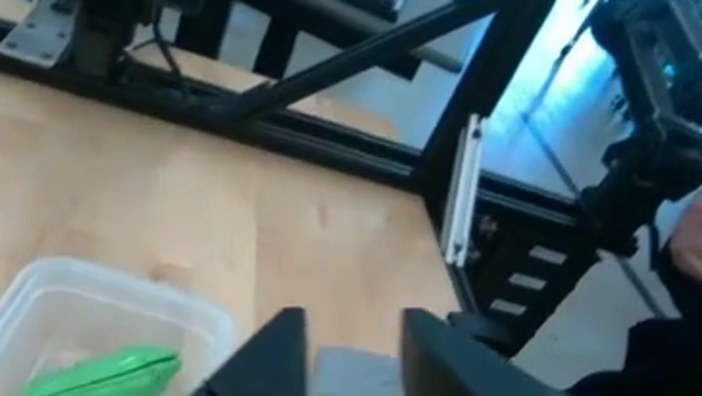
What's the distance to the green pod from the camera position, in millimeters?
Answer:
308 millimeters.
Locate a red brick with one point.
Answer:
Red brick not visible.
